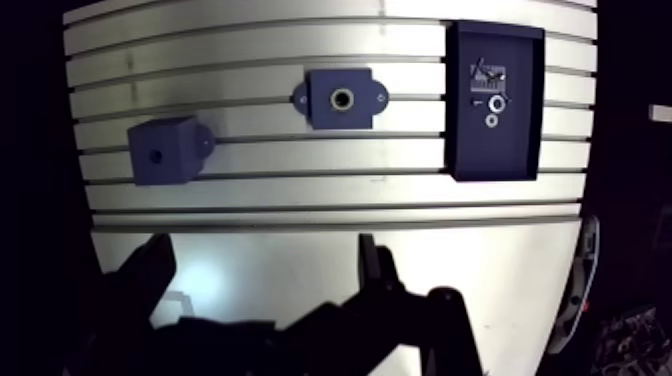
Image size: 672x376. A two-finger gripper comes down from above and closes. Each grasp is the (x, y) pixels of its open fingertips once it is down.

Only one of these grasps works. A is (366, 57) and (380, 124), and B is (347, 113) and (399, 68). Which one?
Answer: A

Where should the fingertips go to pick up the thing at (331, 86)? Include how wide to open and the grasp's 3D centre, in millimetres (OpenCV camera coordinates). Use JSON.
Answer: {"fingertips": [[350, 62], [351, 132]], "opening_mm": 90, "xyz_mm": [24, -126, 470]}

